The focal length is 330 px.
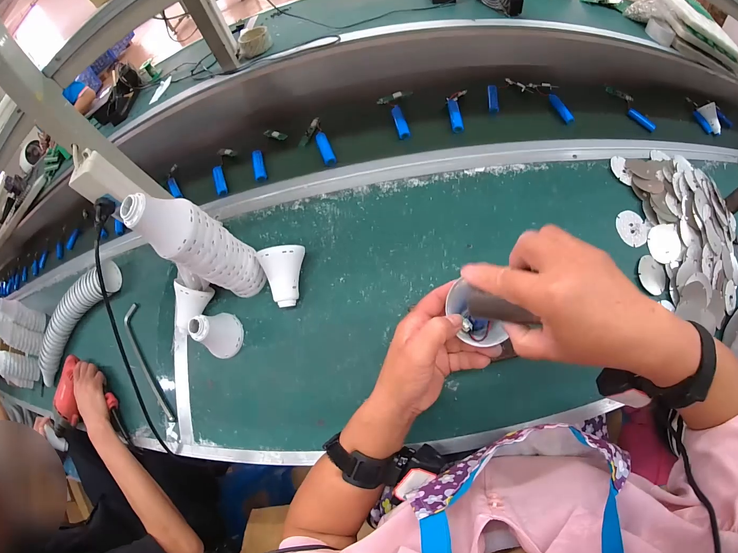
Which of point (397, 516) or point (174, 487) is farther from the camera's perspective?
point (174, 487)

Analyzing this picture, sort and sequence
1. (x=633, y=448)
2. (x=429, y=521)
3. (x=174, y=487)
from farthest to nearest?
1. (x=174, y=487)
2. (x=633, y=448)
3. (x=429, y=521)

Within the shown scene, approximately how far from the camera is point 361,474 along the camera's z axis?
9.97 inches

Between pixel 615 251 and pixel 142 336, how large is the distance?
2.581 feet

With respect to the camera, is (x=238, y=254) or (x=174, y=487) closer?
(x=238, y=254)

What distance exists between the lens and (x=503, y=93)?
0.499 m

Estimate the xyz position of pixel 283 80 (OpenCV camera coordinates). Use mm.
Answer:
(-166, -361, 512)

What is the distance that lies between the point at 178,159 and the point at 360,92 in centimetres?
40.7

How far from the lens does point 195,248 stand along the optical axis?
12.19 inches

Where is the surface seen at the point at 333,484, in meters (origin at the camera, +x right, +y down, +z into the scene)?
(-0.037, 0.192, 0.257)

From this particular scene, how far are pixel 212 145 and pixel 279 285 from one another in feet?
1.232

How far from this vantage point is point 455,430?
35.0 cm

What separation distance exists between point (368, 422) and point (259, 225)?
0.352 m

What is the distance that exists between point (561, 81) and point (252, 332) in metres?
0.716

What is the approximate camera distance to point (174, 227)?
286 mm

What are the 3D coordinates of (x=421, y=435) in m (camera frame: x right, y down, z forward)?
(0.060, 0.192, 0.356)

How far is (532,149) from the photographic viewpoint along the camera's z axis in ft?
1.456

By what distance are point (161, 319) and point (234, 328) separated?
0.574 feet

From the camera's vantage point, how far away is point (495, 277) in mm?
206

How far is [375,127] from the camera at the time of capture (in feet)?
1.758

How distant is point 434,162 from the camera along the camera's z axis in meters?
0.467

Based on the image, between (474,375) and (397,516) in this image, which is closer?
(397,516)

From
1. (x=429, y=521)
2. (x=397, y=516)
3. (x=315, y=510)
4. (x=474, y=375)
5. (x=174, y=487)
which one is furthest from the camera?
(x=174, y=487)
